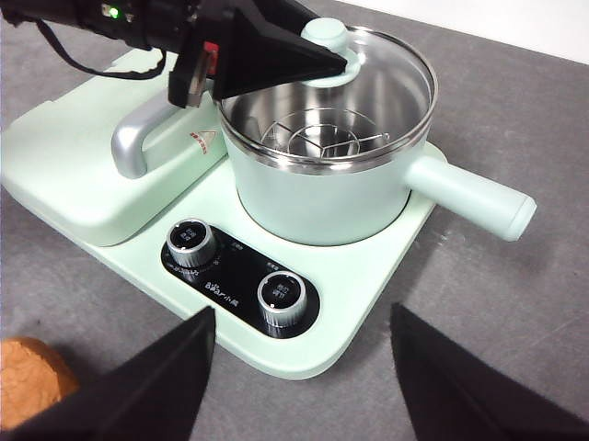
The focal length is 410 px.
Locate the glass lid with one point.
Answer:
(386,63)

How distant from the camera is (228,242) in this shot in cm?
32.7

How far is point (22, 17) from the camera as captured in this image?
0.255 metres

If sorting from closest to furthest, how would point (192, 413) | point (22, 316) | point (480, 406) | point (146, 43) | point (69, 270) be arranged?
point (480, 406) < point (192, 413) < point (146, 43) < point (22, 316) < point (69, 270)

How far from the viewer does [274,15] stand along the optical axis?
0.931 ft

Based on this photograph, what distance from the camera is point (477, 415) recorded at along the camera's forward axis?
0.072 m

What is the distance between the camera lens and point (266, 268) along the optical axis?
0.310 m

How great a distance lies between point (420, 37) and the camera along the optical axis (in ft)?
2.050

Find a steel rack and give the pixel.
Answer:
[317,132]

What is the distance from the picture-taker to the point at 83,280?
0.375 m

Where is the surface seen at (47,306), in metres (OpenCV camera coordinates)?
(-0.220, 0.076, 0.360)

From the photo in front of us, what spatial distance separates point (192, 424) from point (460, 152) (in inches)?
17.07

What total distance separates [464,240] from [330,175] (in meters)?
0.192

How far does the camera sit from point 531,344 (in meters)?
0.327

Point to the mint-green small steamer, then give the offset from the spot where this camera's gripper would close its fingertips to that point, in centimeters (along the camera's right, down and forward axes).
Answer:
(314, 194), offset (0.7, -4.6, 15.3)

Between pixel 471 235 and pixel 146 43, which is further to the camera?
pixel 471 235

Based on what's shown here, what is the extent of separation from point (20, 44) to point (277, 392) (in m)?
0.673

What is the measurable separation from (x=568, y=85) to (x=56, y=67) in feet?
2.302

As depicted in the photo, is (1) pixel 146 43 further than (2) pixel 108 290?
No

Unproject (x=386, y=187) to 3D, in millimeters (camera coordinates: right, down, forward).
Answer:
(59, -22, 289)
